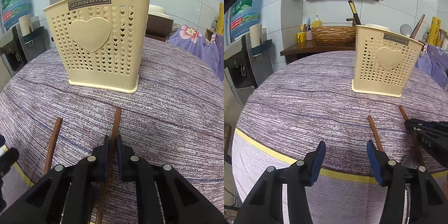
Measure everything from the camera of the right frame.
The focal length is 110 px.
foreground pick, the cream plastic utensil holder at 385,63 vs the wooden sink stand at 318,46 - The cream plastic utensil holder
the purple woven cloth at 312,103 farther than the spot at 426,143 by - 13.0 cm
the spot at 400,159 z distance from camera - 13.4 cm
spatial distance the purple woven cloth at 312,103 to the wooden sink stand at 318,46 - 59.3 cm
